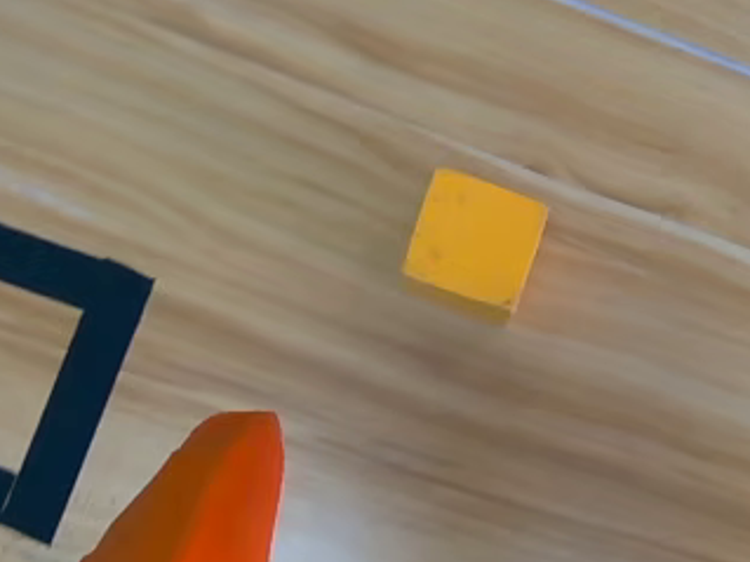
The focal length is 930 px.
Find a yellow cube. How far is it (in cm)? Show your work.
Pixel: (476, 241)
Opposite edges: (416, 222), (529, 263)
Apparent size = √((529 - 416)² + (263 - 222)²) = 120 px
Real size ≈ 4.0 cm
Depth = focal length · real size / apparent size = 930 · 4.0 / 120 = 31.0 cm
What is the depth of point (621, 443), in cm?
34.6
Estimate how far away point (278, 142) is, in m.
0.339
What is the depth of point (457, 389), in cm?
34.2
